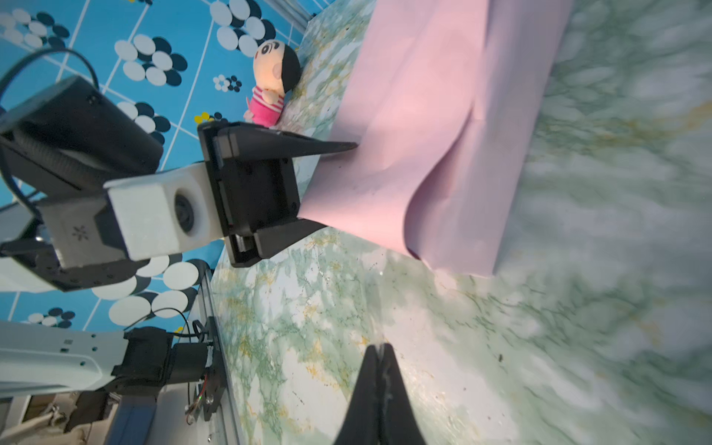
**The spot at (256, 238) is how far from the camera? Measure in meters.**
0.175 meters

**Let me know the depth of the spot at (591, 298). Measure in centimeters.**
12.6 centimeters

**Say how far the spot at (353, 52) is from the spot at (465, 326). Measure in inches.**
16.4 inches

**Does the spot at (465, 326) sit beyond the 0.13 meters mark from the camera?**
yes

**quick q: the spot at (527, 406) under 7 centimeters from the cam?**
no

